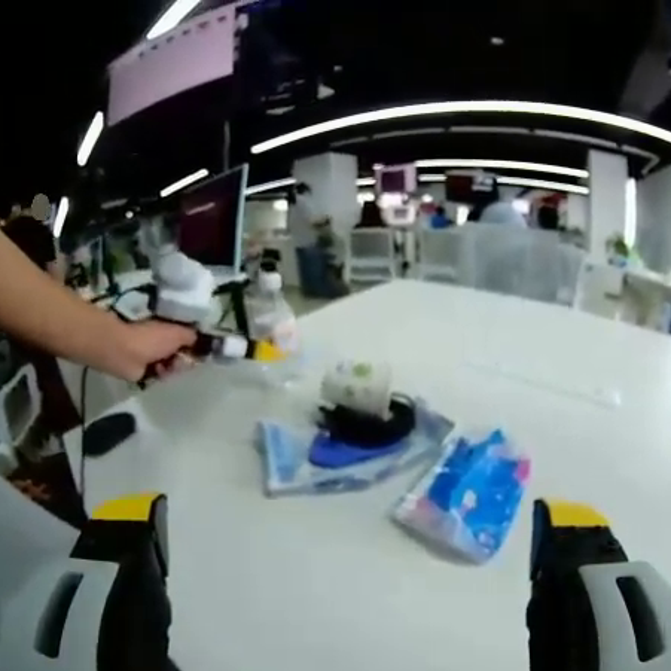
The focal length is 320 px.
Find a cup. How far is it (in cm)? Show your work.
Position in the image: (357, 386)
Edge pixels: (322, 383), (390, 391)
Span in the image = √((390 − 322)² + (391 − 383)²) = 68 px
Actual span ≈ 8.1 cm
Depth = focal length × actual span / span in the image = 320 × 8.1 / 68 = 38.1 cm
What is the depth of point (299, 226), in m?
3.851
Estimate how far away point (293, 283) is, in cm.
437.7
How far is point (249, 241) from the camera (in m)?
4.095
